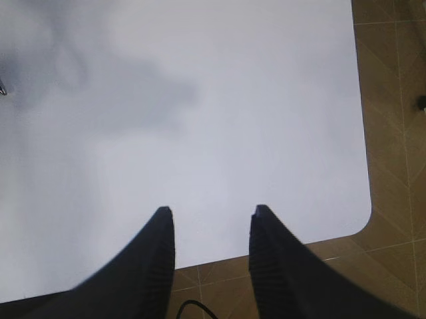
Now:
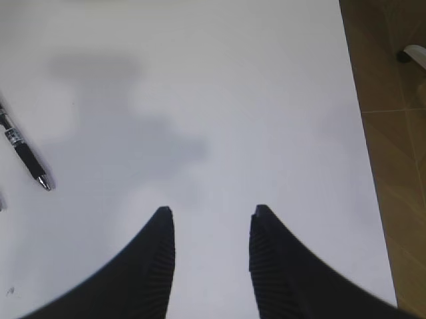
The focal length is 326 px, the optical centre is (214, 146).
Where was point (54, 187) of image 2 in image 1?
[10, 91]
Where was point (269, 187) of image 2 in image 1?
[251, 91]
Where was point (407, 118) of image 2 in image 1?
[395, 31]
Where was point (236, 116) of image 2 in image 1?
[215, 11]
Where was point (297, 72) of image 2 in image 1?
out of view
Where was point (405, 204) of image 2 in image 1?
[385, 120]
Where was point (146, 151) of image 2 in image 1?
[113, 52]
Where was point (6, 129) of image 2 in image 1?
out of view
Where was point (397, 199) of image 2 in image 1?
[377, 115]
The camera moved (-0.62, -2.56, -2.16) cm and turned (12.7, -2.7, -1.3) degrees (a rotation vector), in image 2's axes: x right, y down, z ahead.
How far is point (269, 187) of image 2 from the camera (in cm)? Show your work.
Same point in image 1: (251, 91)
Lens distortion: small
With the camera's turn undone = (251, 91) rotated by (-12.7, 2.7, 1.3) degrees = (267, 165)
Disparity in y = 165 - 187 = -22 px
Pixels from centre = 165 - 146 = 19 px
Depth = (focal length * move down - pixels from centre * move ahead) / disparity = (326 * (-2.56) - 19 * (-2.16)) / (-22) = (-834.56 - (-41.04)) / (-22) = -793.52 / (-22) = 36.1 cm
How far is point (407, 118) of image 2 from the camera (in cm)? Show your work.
Same point in image 1: (395, 31)
Lens distortion: small
With the camera's turn undone = (395, 31) rotated by (-12.7, 2.7, 1.3) degrees = (408, 110)
Disparity in y = 110 - 118 = -8 px, too small to triangulate
Estimated depth: about 116.6 cm
